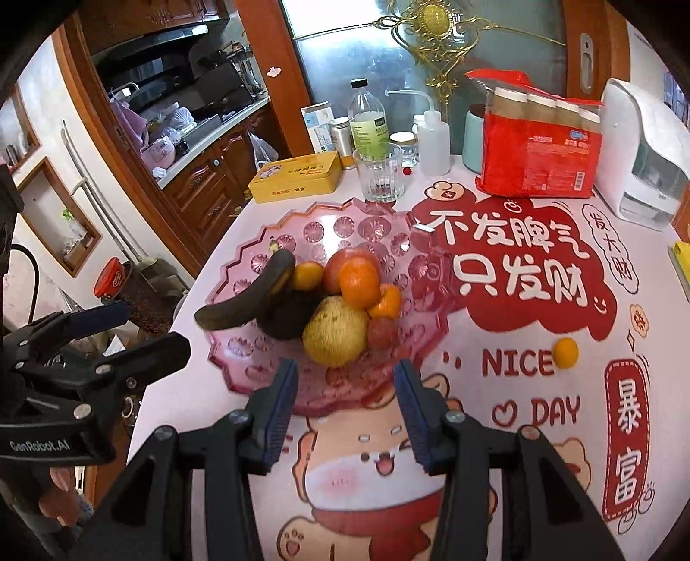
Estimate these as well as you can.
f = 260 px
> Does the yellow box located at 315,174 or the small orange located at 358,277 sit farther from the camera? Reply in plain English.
Farther: the yellow box
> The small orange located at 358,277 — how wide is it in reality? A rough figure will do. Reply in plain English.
Somewhere near 4 cm.
